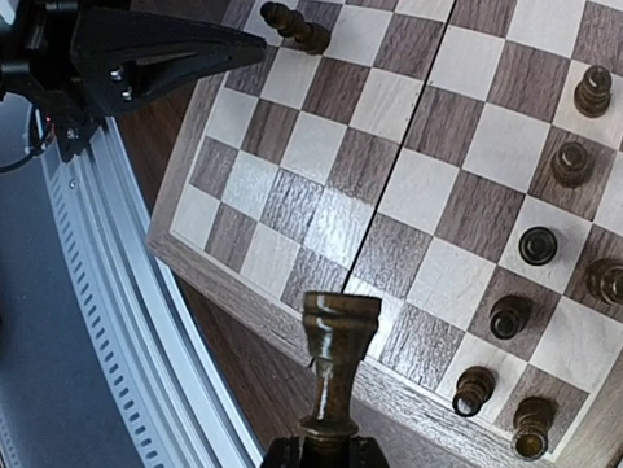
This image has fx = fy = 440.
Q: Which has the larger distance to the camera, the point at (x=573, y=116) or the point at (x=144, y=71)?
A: point at (x=144, y=71)
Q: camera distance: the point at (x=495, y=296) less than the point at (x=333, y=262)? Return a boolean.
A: True
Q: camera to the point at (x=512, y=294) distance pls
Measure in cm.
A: 16.2
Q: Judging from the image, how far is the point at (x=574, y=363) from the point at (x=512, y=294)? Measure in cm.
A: 3.9
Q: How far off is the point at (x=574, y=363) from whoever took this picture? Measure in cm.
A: 14.7
